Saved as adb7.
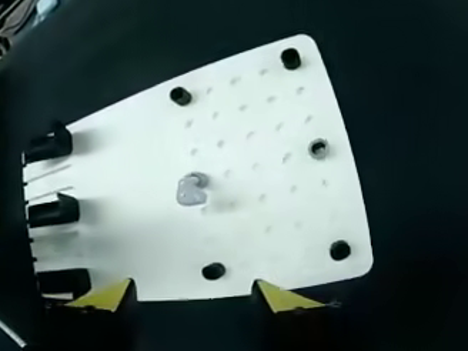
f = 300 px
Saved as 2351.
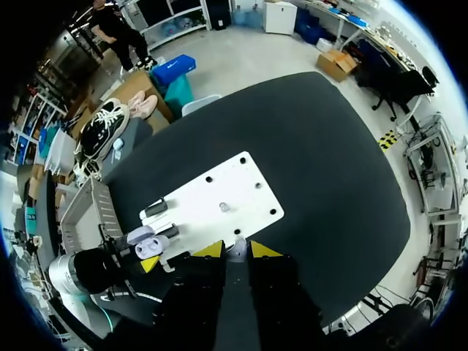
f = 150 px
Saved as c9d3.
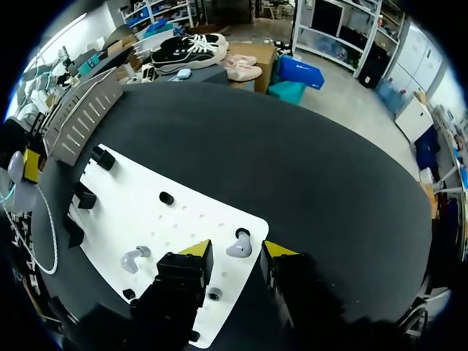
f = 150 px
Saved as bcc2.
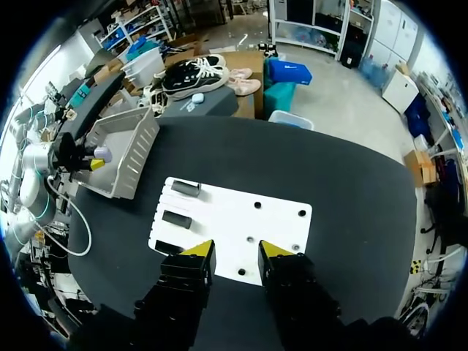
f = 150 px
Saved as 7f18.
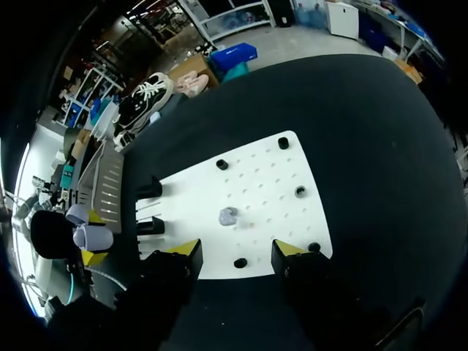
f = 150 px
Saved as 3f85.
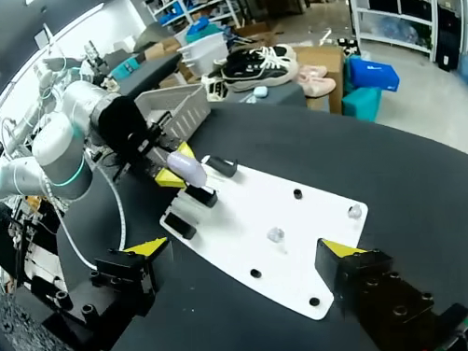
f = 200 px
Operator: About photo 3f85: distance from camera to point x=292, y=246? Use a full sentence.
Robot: By my estimate, point x=292, y=246 is 0.227 metres from the camera.
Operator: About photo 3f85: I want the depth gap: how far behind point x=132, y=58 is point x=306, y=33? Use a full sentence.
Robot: Subtracting the depth of point x=132, y=58 from that of point x=306, y=33 gives 0.709 metres.
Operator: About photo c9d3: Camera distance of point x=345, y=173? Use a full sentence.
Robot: In camera coordinates, point x=345, y=173 has a depth of 0.155 metres.
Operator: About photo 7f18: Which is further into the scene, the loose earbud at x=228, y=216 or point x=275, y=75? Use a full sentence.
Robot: Comparing how far the loose earbud at x=228, y=216 and point x=275, y=75 are from the camera, the farther is point x=275, y=75.
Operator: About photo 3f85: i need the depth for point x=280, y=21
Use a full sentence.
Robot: The camera sees point x=280, y=21 at a depth of 3.284 metres.
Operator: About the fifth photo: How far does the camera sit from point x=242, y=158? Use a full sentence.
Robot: The estimated depth of point x=242, y=158 from the camera is 0.192 metres.
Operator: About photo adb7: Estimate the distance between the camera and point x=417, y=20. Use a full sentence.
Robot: Measured from the camera, point x=417, y=20 is 0.168 metres away.
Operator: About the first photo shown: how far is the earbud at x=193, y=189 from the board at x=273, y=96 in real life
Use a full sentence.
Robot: From the board at x=273, y=96 to the earbud at x=193, y=189 it is 0.079 metres.
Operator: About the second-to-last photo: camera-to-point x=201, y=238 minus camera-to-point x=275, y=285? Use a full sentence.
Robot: The difference in camera distance, point x=201, y=238 minus point x=275, y=285, is 0.040 metres.
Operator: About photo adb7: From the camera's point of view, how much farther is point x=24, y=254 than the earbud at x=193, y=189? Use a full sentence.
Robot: The depth gap between the earbud at x=193, y=189 and the farther point x=24, y=254 is 0.095 metres.
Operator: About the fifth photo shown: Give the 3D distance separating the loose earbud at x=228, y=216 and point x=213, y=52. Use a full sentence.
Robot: The actual distance between the loose earbud at x=228, y=216 and point x=213, y=52 is close to 1.446 metres.
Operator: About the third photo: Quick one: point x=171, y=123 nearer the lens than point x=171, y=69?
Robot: Yes.
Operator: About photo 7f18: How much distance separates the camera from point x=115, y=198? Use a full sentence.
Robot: Looking through the camera, point x=115, y=198 is about 0.285 metres away.
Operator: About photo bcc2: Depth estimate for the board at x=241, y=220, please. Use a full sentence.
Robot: The distance between the camera and the board at x=241, y=220 comes out to 0.264 metres.
